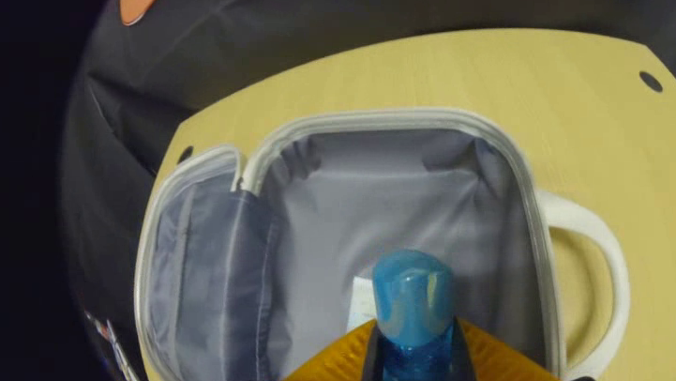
Of pixel 294,321 and pixel 191,141, nearest the camera position is pixel 294,321.
Seen from the camera, pixel 372,216 lies at a depth of 11.6 inches.
From the lens, pixel 636,34 is about 13.0 inches away.
From the viewpoint of this photo, pixel 610,246 is 6.4 inches away.
From the lens, pixel 352,23 is about 19.0 inches away.
From where the picture was taken, pixel 326,58 is about 20.4 inches away.
